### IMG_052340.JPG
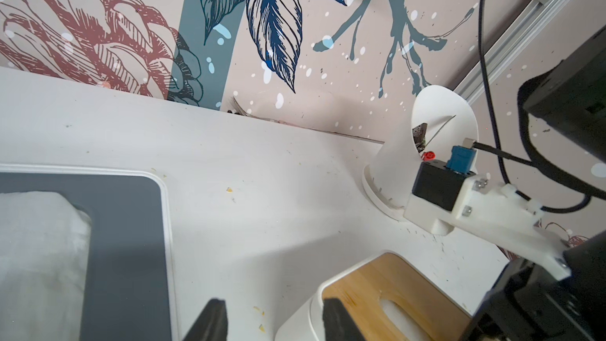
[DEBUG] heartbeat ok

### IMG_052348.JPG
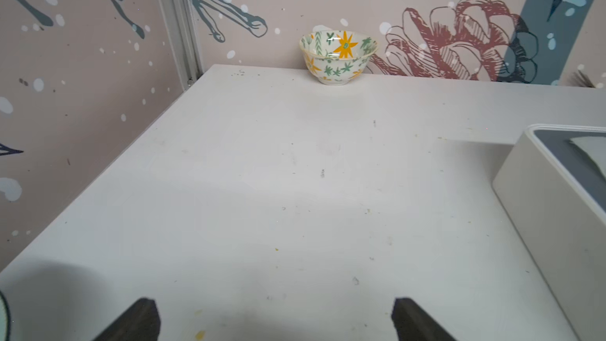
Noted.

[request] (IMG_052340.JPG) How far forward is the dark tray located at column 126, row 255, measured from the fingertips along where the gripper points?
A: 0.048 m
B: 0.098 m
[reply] B
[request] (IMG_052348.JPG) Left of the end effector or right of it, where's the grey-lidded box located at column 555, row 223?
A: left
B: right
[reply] B
